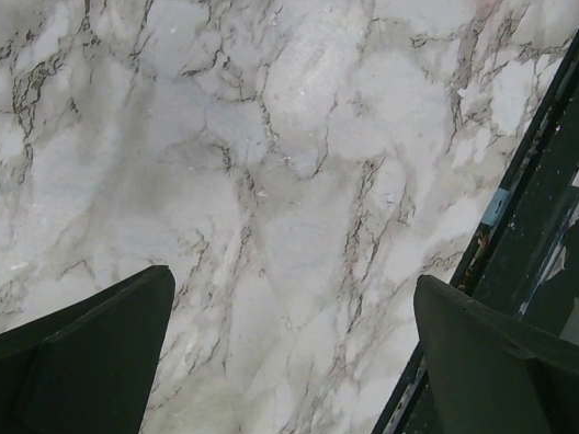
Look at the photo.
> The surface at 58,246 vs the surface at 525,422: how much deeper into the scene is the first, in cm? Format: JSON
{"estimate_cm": 16.6}
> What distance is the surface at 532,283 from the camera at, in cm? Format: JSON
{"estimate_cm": 37.1}
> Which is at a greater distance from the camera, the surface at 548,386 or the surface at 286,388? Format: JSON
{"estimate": "surface at 286,388"}
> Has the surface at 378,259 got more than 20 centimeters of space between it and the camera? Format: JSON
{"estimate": true}
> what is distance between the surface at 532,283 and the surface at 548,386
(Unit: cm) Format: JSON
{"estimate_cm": 35.4}
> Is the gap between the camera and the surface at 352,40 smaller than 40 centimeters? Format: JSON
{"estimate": true}
